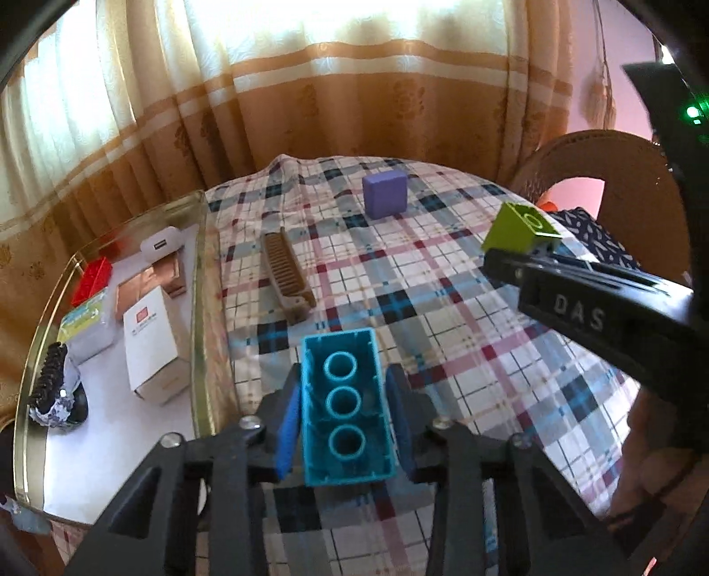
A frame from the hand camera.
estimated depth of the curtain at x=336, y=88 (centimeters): 36.2
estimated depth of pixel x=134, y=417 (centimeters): 12.4
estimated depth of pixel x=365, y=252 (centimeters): 21.3
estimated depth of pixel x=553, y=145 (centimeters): 33.0
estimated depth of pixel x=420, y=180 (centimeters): 27.1
